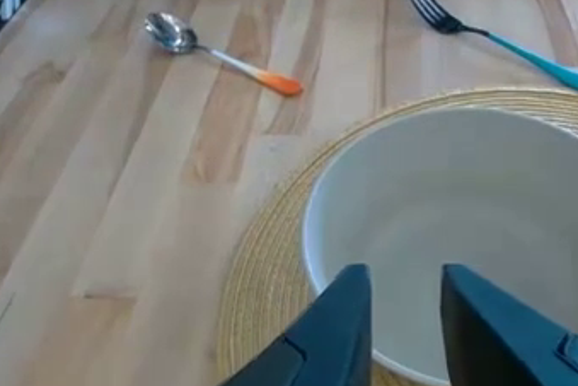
Would swinging the camera right bring the teal-handled fork at (437, 16) closer to the middle of the image? Answer in JSON. Answer: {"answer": "yes"}
If the picture were gradually cropped from its left side, which of the teal-handled fork at (437, 16) or the spoon at (171, 31) would survive longer? Answer in JSON. Answer: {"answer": "the teal-handled fork"}
If one arm comes in from the left edge of the photo and another from the right, which arm is farther from the white bowl at (471, 187), right or left? Answer in JSON. Answer: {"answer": "left"}
